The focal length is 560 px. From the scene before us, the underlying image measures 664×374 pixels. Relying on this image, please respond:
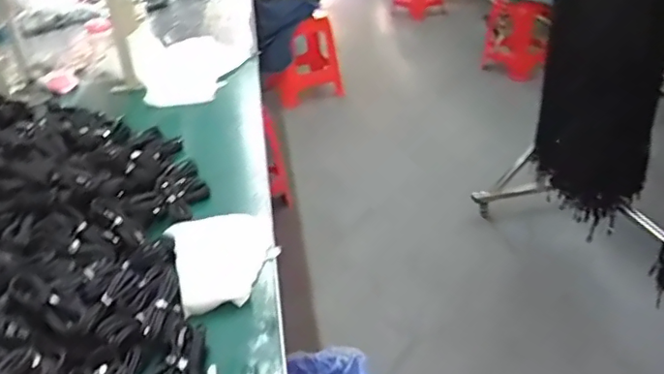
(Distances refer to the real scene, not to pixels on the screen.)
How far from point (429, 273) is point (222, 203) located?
31.75 inches

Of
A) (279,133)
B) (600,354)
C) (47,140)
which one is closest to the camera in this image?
(47,140)

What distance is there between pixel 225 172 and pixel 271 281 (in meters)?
0.812

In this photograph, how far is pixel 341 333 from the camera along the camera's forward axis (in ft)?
6.668

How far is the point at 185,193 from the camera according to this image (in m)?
0.980

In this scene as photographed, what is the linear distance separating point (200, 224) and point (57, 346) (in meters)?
0.310

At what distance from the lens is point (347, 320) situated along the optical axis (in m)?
2.042

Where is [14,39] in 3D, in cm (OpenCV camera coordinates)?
(-86.0, -39.9, 152.1)

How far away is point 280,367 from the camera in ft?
2.143

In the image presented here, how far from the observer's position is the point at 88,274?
28.61 inches

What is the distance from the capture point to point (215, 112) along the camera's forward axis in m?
1.459

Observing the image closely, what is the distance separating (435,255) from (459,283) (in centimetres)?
15.0

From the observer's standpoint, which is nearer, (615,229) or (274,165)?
(615,229)

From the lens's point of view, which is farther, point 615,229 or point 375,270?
point 375,270

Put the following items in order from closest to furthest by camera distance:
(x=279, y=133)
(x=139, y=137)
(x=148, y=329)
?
(x=148, y=329)
(x=139, y=137)
(x=279, y=133)

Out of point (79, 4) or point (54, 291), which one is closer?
point (54, 291)

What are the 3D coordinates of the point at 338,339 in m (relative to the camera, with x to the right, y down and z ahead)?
(0.023, 0.552, 2.034)

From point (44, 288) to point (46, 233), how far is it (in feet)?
0.478

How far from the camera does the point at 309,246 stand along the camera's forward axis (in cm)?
214.7

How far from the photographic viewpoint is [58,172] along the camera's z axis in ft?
2.804

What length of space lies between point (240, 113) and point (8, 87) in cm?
59.8

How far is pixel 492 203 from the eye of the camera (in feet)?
7.389

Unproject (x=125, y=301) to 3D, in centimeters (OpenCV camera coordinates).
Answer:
(-25.9, 14.4, 70.6)
